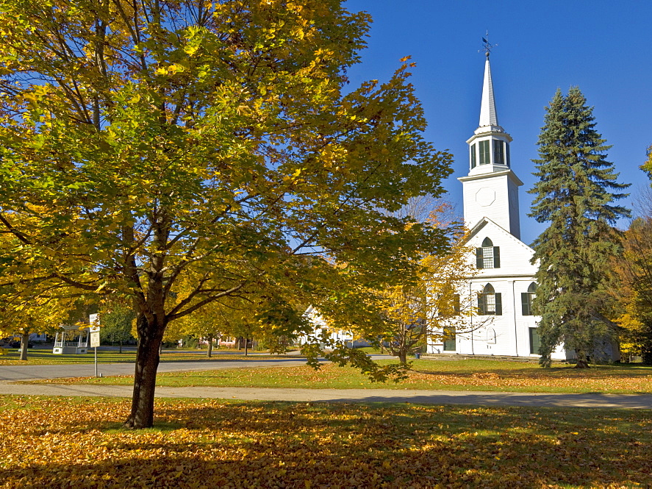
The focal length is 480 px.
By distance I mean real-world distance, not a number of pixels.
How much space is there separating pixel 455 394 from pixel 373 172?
10414 millimetres

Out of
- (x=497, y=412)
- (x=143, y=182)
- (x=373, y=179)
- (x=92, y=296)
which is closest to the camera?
(x=143, y=182)

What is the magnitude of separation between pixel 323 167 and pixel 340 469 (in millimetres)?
3981

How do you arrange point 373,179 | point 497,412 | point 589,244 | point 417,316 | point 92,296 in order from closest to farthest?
point 373,179, point 92,296, point 497,412, point 417,316, point 589,244

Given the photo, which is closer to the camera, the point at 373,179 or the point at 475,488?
the point at 475,488

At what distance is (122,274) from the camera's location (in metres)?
7.01

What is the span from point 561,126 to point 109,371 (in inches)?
1120

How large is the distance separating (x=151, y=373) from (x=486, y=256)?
33047 mm

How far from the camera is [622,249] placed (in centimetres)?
2610

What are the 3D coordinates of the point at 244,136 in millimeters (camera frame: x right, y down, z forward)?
(-1188, -1576, 7025)

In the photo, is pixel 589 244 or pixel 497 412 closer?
pixel 497 412

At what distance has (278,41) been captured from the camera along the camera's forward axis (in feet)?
21.3

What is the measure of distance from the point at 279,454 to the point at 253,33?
6169 millimetres

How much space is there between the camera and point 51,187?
5.26 metres

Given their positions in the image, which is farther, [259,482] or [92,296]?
[92,296]

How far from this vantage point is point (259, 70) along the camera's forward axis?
694cm

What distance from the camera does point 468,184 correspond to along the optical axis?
41348 millimetres

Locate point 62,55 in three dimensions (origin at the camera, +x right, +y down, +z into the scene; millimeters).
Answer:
(-4086, -2936, 7566)

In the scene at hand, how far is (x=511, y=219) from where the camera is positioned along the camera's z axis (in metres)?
40.3

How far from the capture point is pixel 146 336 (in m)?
8.63

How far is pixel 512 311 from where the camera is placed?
35766 mm

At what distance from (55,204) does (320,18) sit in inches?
185

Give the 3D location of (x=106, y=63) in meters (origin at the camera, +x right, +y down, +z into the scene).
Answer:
(-4.05, -3.33, 8.95)
